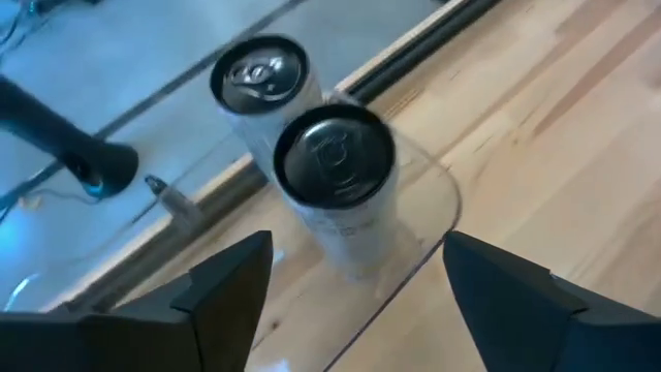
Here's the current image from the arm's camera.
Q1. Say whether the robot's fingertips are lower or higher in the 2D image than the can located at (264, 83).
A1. lower

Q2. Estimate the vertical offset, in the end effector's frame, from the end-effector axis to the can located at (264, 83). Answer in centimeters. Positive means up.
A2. 4.8

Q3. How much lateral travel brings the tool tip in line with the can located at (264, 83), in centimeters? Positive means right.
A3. -4.5

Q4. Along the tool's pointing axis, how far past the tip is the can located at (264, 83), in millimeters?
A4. 83

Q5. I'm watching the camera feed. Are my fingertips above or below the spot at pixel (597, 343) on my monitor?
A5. above

